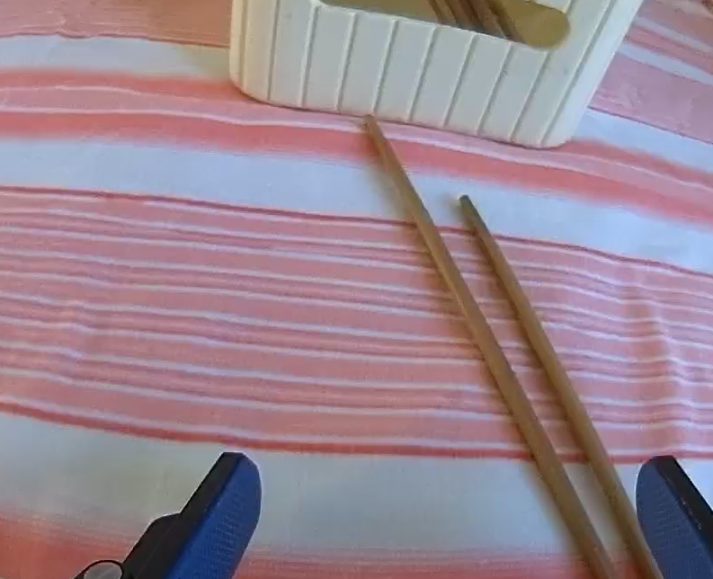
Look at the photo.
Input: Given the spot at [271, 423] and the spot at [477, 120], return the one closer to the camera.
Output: the spot at [271, 423]
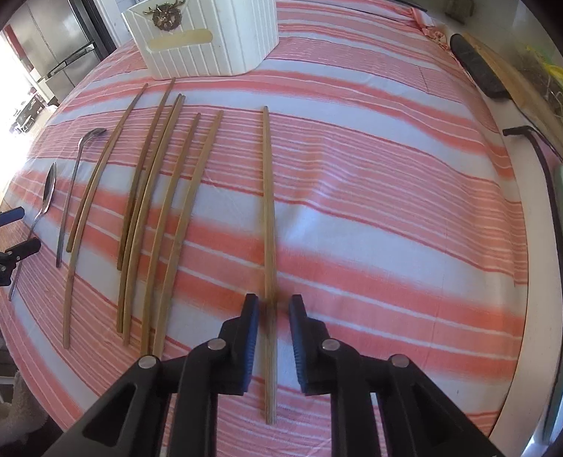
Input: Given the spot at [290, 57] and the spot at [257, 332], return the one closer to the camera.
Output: the spot at [257, 332]
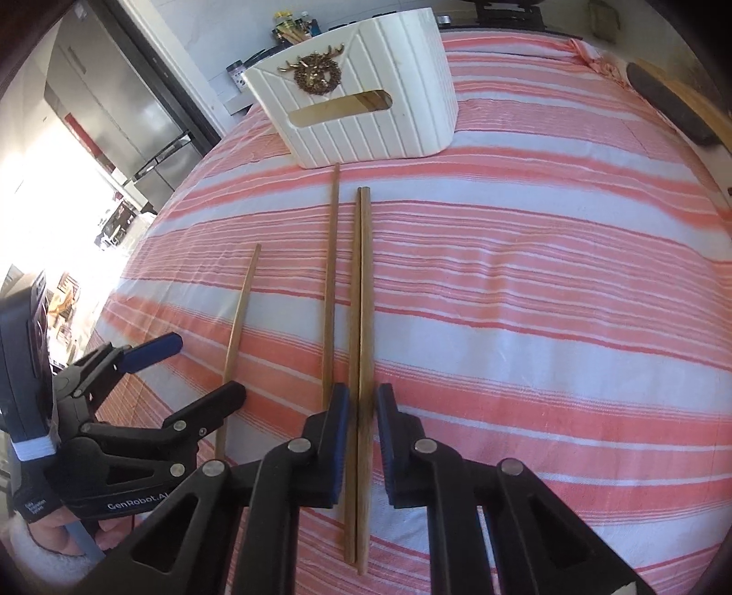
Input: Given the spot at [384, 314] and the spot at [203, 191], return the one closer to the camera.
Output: the spot at [384, 314]
